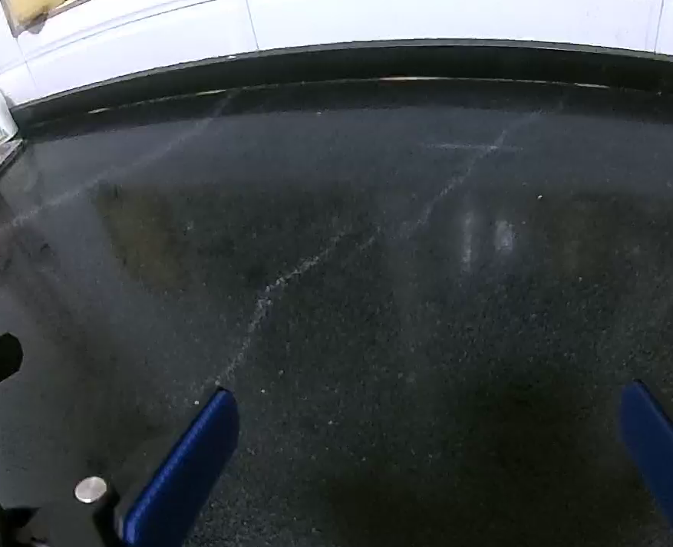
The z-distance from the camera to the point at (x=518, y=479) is 19.4 cm.
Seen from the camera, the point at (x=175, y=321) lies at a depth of 30.6 cm.
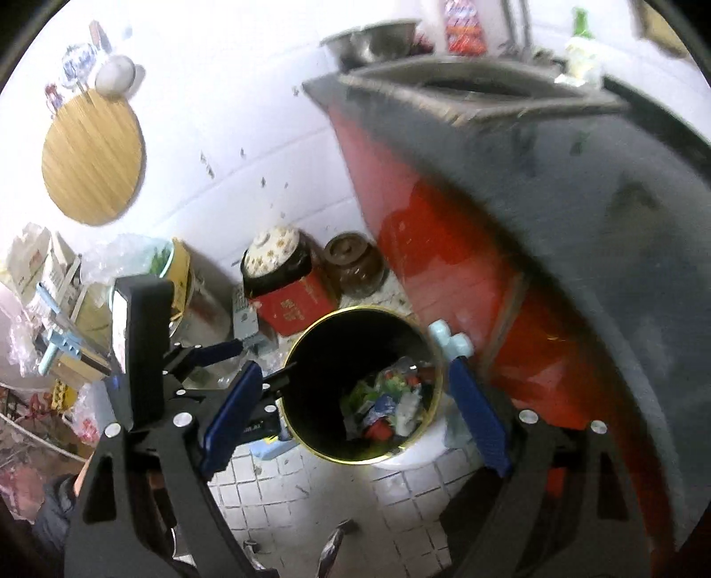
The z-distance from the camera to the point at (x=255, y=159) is 76.2 cm.
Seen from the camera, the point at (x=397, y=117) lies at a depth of 24.0 cm.
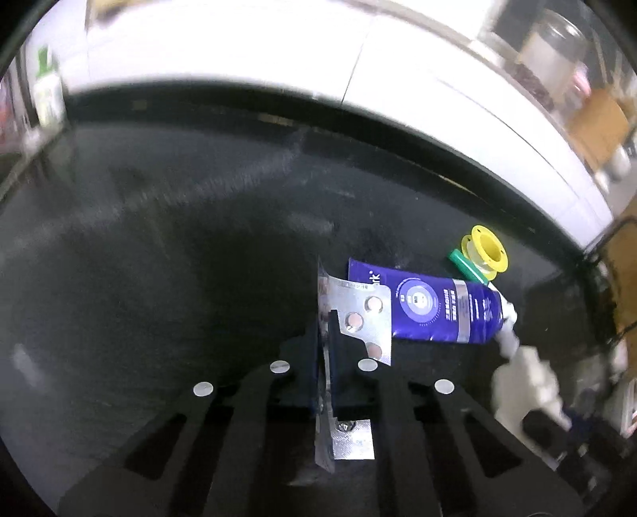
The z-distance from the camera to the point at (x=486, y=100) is 19.4 cm.
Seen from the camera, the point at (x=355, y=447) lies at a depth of 9.5 cm.
